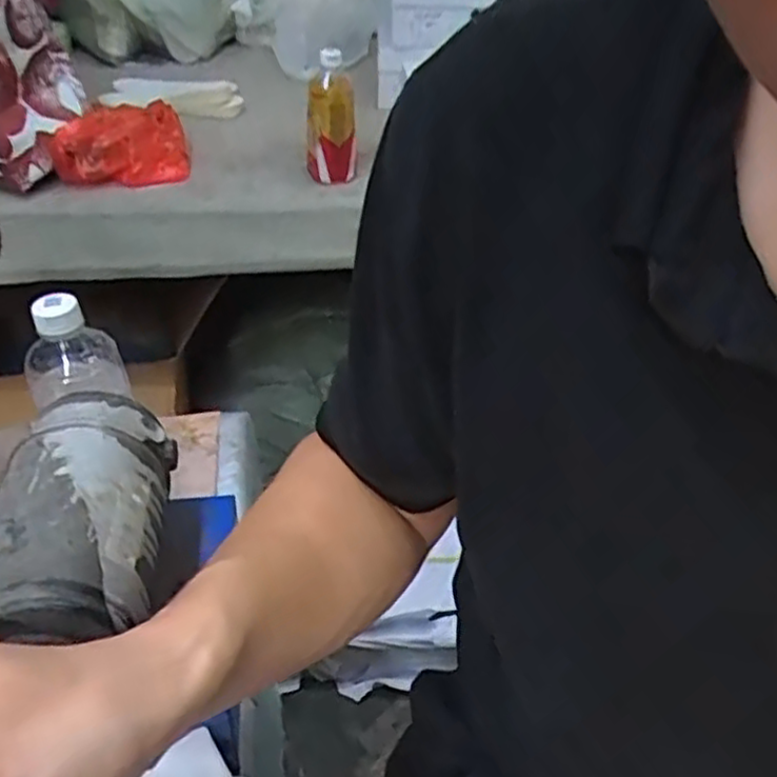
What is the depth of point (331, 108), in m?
1.041
